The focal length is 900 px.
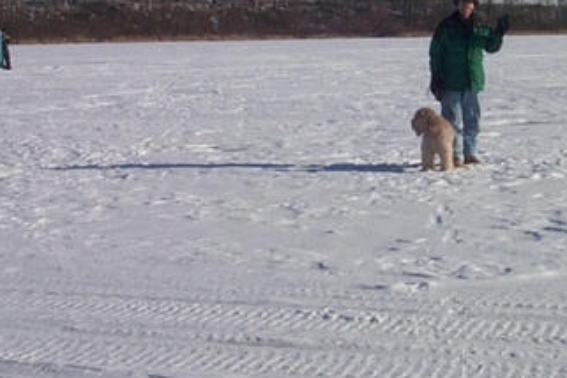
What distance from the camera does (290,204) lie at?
8.27m

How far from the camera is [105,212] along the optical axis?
8217 mm

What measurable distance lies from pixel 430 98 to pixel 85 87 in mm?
10097

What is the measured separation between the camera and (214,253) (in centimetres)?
663

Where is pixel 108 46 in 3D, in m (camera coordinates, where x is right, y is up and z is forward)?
(-11.48, 9.45, 61.01)

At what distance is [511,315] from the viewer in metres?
4.92

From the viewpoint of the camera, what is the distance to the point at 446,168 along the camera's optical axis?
9.41 m

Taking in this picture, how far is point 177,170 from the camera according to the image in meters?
10.4

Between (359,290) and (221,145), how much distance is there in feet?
22.9

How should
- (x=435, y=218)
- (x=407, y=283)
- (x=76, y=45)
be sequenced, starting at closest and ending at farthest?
(x=407, y=283)
(x=435, y=218)
(x=76, y=45)

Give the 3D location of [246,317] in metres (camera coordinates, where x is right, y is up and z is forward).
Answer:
(-0.20, -0.70, 5.16)

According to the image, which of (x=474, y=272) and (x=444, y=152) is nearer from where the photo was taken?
(x=474, y=272)

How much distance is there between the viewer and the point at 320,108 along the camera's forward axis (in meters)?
17.0

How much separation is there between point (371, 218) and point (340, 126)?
262 inches

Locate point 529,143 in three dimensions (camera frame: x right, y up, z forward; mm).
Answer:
(3177, 572, 11458)

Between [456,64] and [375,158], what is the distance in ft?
5.94

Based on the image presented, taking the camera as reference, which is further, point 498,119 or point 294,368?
point 498,119

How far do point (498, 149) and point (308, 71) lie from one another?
60.6ft

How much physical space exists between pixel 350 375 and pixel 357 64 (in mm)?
29404

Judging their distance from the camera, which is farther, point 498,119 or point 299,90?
point 299,90

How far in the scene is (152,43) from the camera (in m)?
67.4

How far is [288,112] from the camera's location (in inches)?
650

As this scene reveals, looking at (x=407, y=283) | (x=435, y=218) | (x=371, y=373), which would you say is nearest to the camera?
(x=371, y=373)
